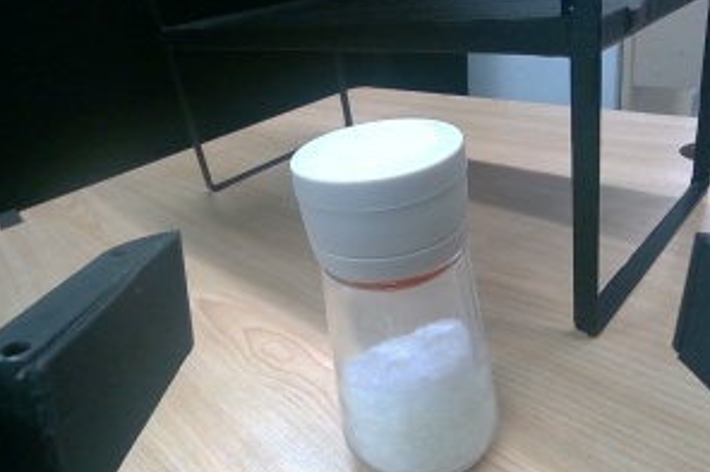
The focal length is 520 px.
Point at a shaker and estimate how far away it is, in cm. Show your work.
Location: (399, 298)
Edge pixels: (327, 312), (477, 294)
Size in the image = sqrt((477 - 327)**2 + (312 - 294)**2) = 151 px
Real size ~ 5.2 cm
Distance = focal length * real size / size in the image = 520 * 5.2 / 151 = 17.9 cm
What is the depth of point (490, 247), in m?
0.348
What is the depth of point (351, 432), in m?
0.201
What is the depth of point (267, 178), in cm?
51.9
